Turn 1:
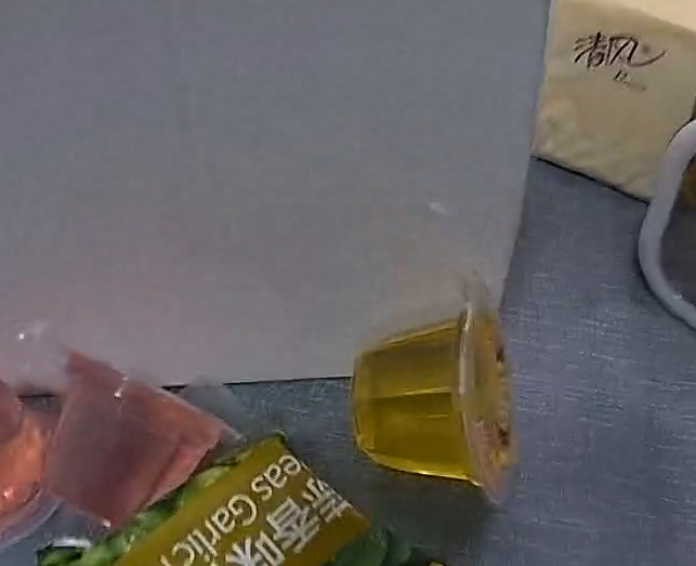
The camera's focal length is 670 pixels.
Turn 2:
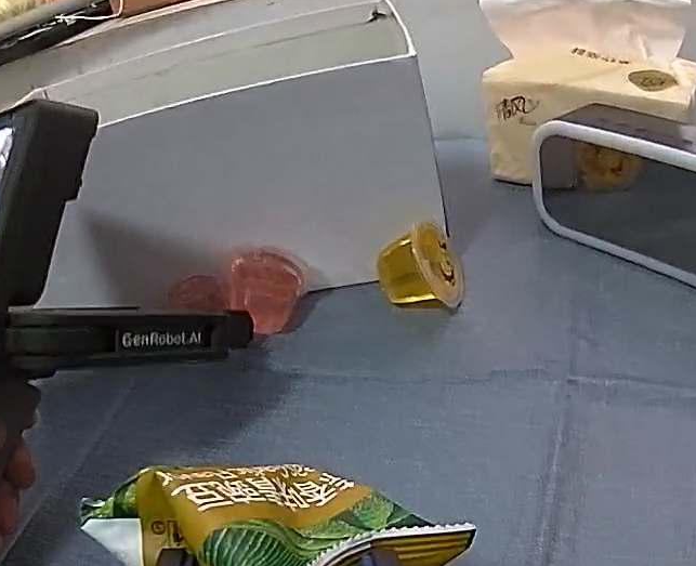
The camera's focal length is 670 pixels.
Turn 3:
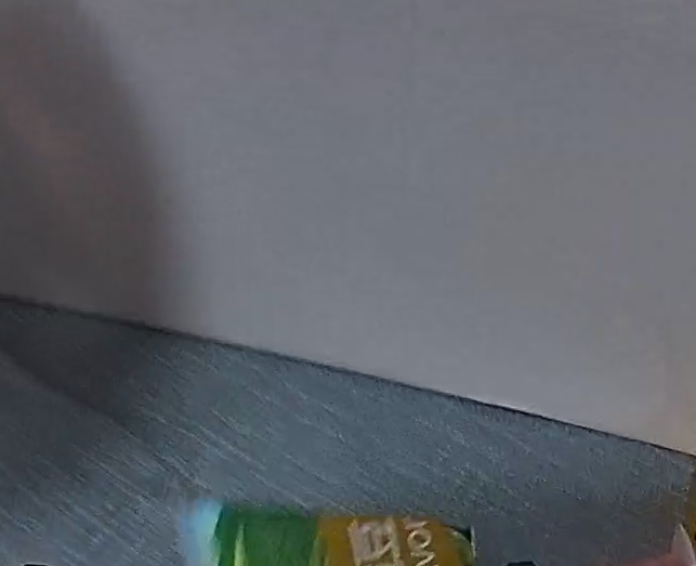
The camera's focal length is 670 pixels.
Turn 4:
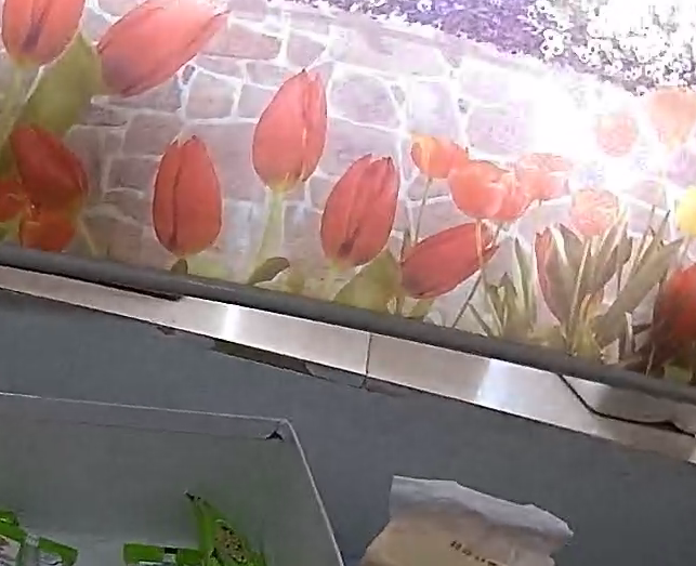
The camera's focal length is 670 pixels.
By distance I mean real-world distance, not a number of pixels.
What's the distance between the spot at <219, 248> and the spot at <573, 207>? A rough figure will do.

about 308 mm

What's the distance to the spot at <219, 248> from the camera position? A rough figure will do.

about 563 mm

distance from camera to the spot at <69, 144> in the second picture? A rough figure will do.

about 225 mm

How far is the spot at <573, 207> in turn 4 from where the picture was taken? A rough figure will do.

about 558 mm

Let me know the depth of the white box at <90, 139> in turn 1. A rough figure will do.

about 118 mm

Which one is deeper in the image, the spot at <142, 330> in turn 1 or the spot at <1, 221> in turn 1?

the spot at <142, 330> in turn 1

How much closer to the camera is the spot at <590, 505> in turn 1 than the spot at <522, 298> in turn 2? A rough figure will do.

181 mm

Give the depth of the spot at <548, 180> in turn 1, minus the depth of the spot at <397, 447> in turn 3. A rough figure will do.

84 mm

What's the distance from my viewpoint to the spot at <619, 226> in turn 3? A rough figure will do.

about 124 mm

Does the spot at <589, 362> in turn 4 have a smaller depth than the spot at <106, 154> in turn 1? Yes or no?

no

